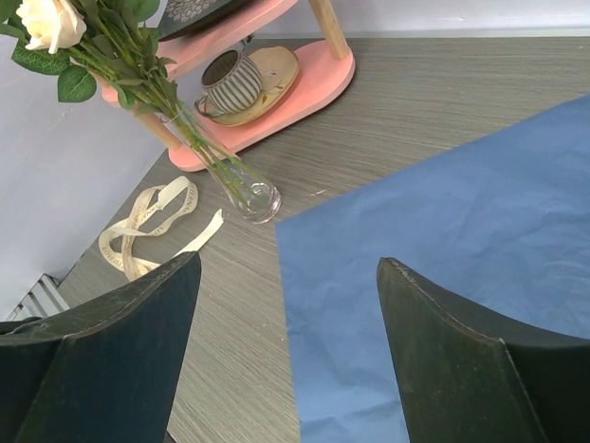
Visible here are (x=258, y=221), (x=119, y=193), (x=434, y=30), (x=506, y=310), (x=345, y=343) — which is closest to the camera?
(x=506, y=310)

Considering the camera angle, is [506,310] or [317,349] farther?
[317,349]

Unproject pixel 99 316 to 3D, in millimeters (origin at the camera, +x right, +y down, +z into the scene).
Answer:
(-44, 21, 83)

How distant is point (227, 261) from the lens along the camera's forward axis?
0.558m

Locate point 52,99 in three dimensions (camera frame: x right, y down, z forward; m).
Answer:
(-0.449, -0.227, 0.678)

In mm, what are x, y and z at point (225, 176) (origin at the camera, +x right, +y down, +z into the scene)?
(-95, -61, 505)

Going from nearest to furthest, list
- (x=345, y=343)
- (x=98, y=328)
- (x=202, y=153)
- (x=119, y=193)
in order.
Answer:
(x=98, y=328), (x=345, y=343), (x=202, y=153), (x=119, y=193)

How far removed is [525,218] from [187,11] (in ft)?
1.714

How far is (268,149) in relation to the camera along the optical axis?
64.2cm

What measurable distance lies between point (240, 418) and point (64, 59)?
0.406m

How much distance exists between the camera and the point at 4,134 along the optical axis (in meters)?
0.645

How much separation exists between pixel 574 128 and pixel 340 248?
30.3 centimetres

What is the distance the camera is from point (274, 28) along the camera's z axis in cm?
84.3

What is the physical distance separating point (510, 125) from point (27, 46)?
1.654 ft

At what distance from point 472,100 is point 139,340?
53.5 centimetres

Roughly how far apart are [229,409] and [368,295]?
0.214m

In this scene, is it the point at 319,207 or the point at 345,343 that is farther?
the point at 319,207

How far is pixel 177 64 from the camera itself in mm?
523

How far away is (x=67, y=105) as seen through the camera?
699mm

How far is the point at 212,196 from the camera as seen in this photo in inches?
25.56

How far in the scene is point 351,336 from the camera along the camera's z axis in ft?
1.370

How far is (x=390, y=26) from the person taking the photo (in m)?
0.670

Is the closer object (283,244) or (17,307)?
(283,244)
